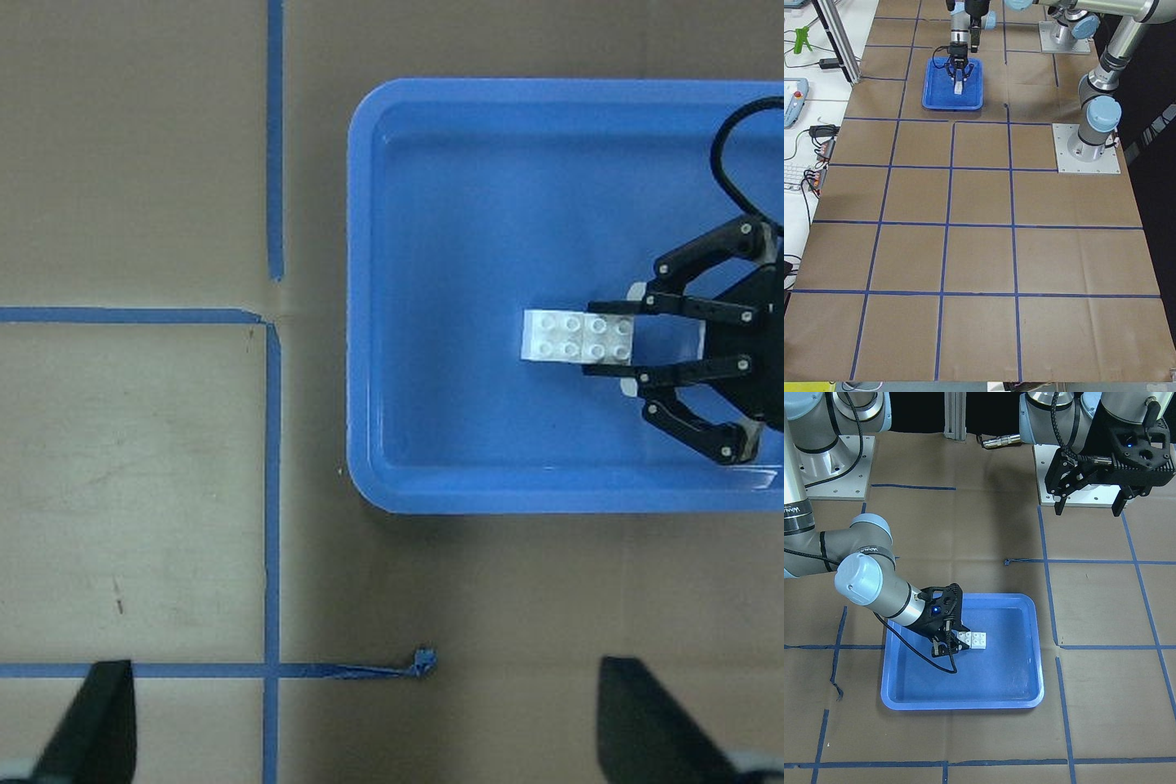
forward gripper travel left to the tray @ x=361, y=325: 314 mm
Cam view up-or-down from the gripper's centerline for the tray @ x=361, y=325: up
